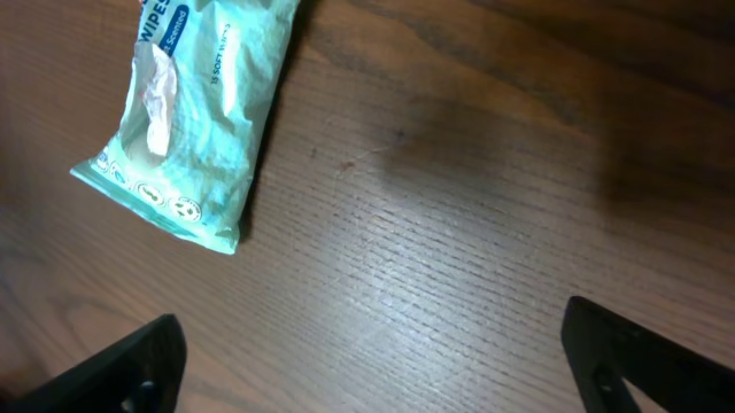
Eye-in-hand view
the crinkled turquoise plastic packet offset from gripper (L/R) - left 7.4cm
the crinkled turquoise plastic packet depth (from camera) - 14.2cm
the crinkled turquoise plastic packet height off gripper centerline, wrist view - up 2.5cm
